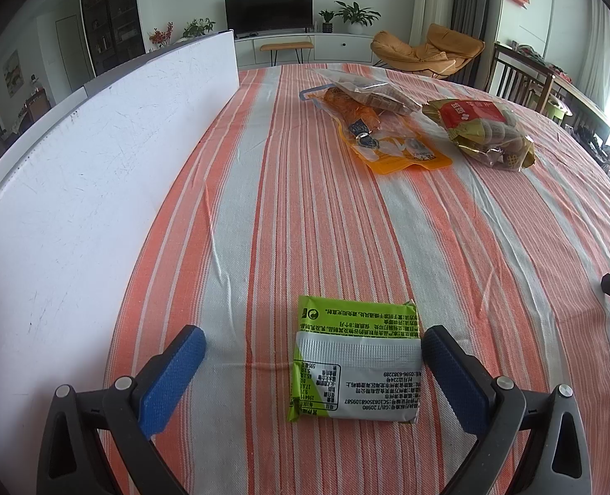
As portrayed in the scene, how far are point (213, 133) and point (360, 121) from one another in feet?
0.475

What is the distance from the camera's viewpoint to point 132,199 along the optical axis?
0.130 metres

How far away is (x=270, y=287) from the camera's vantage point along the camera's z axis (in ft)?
0.411

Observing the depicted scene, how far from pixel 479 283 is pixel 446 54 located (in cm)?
210.7

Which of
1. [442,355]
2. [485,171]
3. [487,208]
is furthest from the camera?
[485,171]

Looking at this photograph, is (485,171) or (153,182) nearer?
(153,182)

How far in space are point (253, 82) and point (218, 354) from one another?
1.284 feet

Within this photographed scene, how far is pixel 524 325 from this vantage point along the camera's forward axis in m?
0.102

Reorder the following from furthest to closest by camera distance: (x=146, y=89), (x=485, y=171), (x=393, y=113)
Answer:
(x=393, y=113) → (x=485, y=171) → (x=146, y=89)

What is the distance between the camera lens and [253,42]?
6.085ft

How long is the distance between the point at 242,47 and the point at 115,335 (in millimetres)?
2718

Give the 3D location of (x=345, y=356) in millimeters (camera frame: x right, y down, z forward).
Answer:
(15, 42, 91)

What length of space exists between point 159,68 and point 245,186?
11.6 centimetres

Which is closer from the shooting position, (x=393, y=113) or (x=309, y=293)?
(x=309, y=293)

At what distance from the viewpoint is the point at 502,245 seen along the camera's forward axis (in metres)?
0.137

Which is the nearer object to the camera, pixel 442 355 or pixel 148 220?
pixel 442 355

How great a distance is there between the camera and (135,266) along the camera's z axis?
135 millimetres

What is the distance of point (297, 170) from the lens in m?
0.183

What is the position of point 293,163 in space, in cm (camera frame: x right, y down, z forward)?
(-0.9, -6.4, 18.9)

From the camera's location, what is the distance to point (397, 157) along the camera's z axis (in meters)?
0.190

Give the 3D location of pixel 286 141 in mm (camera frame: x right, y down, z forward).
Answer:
(-17, -93, 211)

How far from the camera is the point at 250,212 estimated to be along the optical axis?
158 millimetres

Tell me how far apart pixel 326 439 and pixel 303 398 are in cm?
2.3
